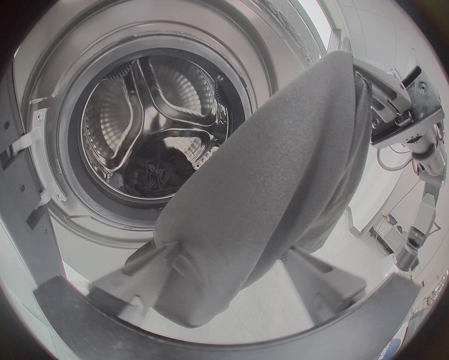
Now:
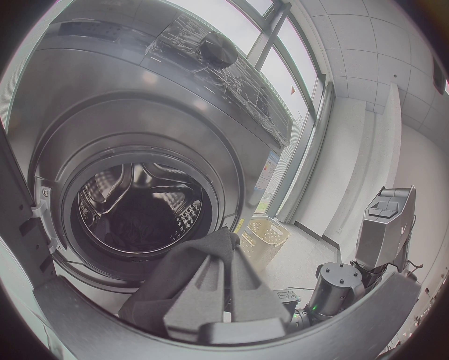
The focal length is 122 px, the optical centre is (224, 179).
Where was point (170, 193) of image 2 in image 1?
[185, 137]
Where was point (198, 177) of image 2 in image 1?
[232, 78]
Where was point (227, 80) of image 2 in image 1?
out of view
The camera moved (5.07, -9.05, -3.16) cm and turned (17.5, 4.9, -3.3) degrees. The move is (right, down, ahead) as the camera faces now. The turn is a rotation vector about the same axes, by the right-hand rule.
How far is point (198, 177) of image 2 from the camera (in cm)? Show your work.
In image 1: (232, 78)
Lens distortion: too large to triangulate
Depth: about 21.1 cm
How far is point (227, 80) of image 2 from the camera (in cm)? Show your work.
In image 1: out of view, so can't triangulate
Depth: about 15.5 cm
